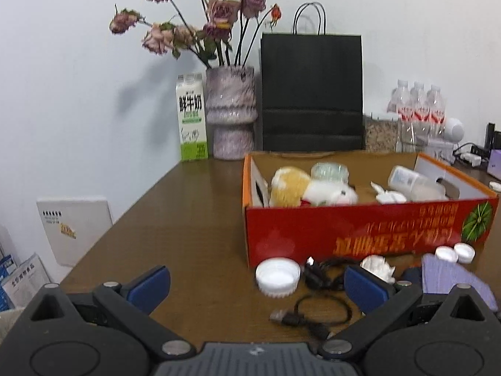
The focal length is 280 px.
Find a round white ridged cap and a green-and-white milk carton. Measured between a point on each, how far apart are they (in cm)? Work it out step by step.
Round white ridged cap: at (278, 277), depth ≈ 24.2 cm
Green-and-white milk carton: at (193, 117), depth ≈ 68.3 cm
Offset in the image plane ≈ 34.1 cm
Depth offset = 68.3 − 24.2 = 44.1 cm
Distance = √(offset in the image plane² + depth offset²) = √(34.1² + 44.1²) = 55.7 cm
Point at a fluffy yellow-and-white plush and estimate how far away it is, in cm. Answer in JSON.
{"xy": [310, 189], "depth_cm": 35.7}
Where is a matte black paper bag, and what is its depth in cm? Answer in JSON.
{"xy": [311, 91], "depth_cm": 63.0}
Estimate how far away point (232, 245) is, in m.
0.328
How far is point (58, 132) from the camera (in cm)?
81.1
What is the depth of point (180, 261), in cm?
29.9
